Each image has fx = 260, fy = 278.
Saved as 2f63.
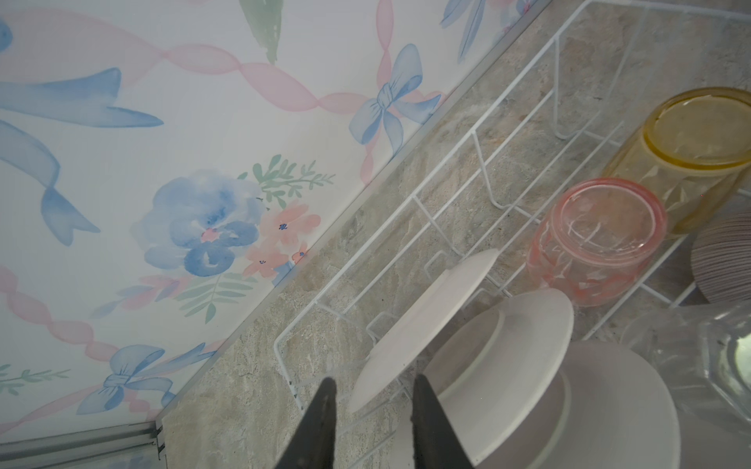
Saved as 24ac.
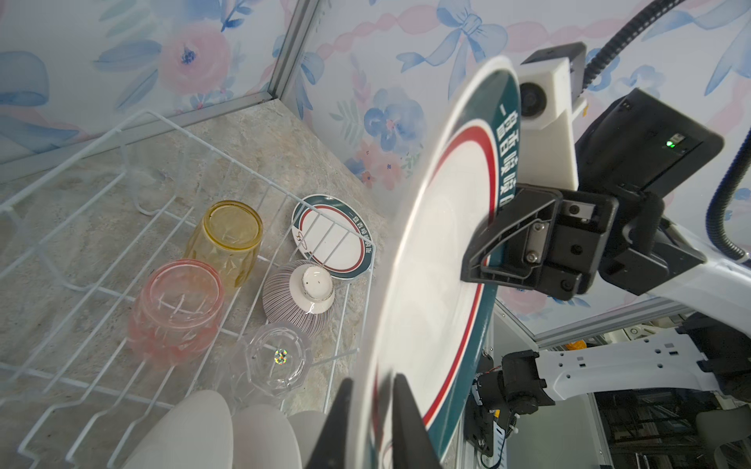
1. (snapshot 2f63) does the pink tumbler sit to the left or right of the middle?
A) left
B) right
B
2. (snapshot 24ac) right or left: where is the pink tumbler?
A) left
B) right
A
